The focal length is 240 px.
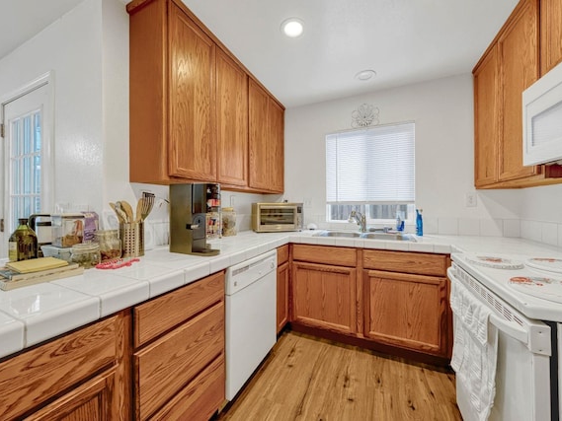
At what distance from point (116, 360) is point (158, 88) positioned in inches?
51.5

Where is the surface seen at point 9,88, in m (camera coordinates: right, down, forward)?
(-2.12, -0.96, 1.86)

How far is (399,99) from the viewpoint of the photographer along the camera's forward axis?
231 centimetres

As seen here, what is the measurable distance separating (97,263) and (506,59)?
267cm

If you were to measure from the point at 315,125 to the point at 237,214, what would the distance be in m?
1.32

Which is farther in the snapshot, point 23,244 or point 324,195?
point 324,195

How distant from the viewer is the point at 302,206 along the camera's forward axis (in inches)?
104

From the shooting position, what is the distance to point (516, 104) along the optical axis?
58.3 inches

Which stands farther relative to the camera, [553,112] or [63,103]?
[63,103]

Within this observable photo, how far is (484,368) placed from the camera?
34.4 inches

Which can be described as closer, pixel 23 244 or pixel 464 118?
pixel 23 244

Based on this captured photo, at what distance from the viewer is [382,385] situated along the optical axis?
1522 millimetres

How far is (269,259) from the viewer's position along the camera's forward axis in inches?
66.2

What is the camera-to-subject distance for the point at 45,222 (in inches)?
46.1

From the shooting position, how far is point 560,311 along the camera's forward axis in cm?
64

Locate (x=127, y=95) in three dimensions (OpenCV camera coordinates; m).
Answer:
(-0.92, -0.69, 1.42)

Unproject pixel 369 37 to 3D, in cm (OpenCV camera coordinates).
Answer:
(61, -118, 163)

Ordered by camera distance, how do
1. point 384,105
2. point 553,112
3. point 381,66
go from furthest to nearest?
point 384,105, point 381,66, point 553,112

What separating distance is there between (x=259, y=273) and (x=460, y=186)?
194cm

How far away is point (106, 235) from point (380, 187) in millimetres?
2283

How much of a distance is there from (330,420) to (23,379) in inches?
52.5

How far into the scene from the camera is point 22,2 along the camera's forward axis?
1388 mm

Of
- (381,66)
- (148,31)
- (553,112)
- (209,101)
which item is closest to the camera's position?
(553,112)
